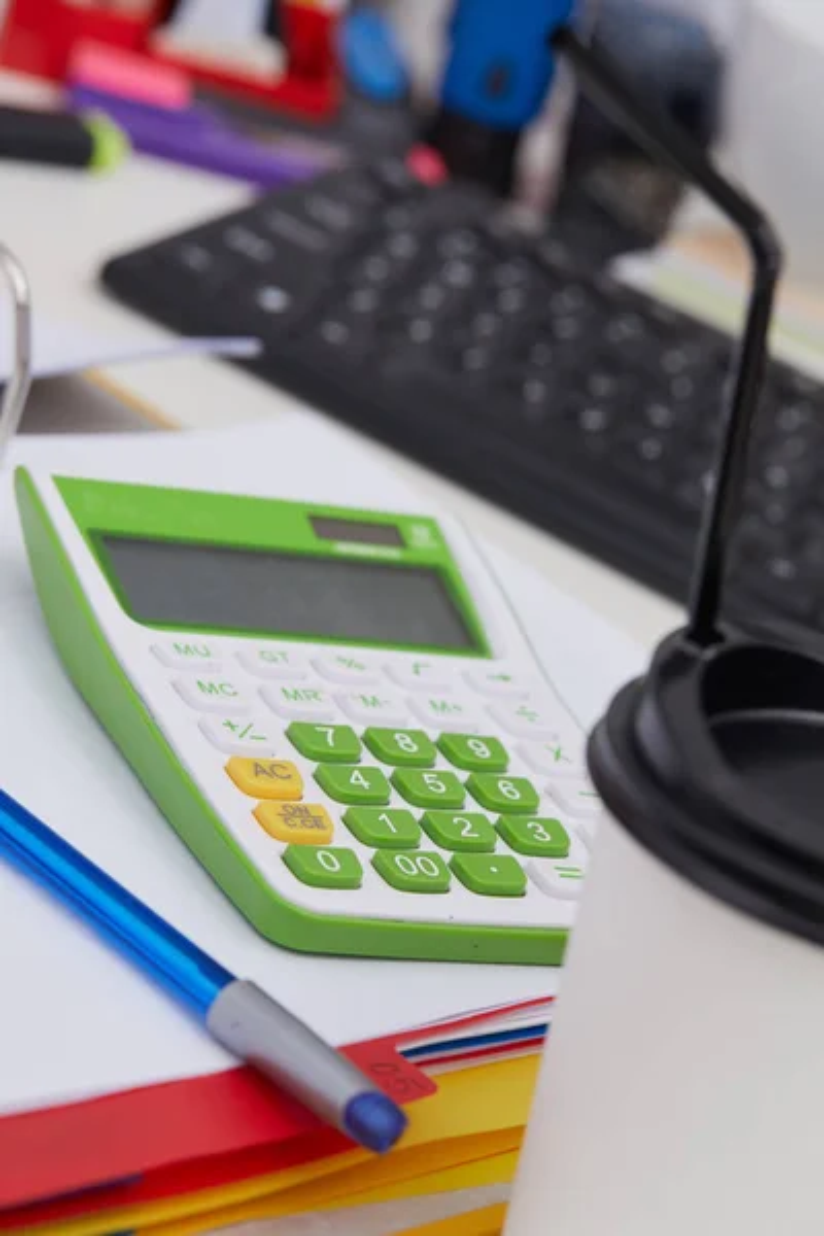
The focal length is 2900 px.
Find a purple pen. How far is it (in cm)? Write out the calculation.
Location: (200, 141)
Edges: (71, 97), (310, 178)
Apparent size = √((310 - 71)² + (178 - 97)²) = 252 px
Physical size ≈ 9.5 cm
Depth = focal length · physical size / apparent size = 2900 · 9.5 / 252 = 109.3 cm
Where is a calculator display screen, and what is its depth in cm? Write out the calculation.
Location: (287, 594)
Edges: (110, 569), (464, 619)
Apparent size = √((464 - 110)² + (619 - 569)²) = 358 px
Physical size ≈ 8.3 cm
Depth = focal length · physical size / apparent size = 2900 · 8.3 / 358 = 67.2 cm
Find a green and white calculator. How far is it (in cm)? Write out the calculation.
Location: (322, 713)
Edges: (21, 470), (573, 915)
Apparent size = √((573 - 21)² + (915 - 470)²) = 709 px
Physical size ≈ 15.5 cm
Depth = focal length · physical size / apparent size = 2900 · 15.5 / 709 = 63.4 cm
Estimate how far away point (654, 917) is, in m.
0.47
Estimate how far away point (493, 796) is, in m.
0.62
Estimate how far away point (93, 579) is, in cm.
63.9
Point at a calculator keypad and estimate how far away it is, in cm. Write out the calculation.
Location: (394, 781)
Edges: (151, 649), (584, 851)
Apparent size = √((584 - 151)² + (851 - 649)²) = 478 px
Physical size ≈ 10.2 cm
Depth = focal length · physical size / apparent size = 2900 · 10.2 / 478 = 61.9 cm
